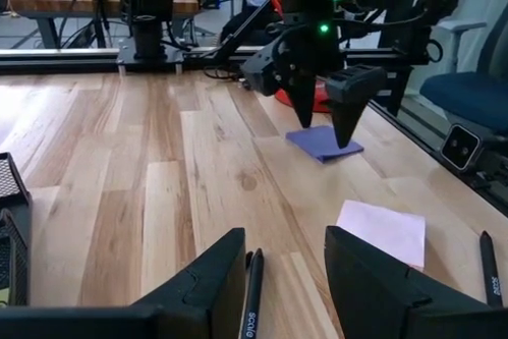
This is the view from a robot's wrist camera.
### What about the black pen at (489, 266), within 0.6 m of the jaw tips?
yes

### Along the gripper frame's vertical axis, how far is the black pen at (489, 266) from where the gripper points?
0.106 m down

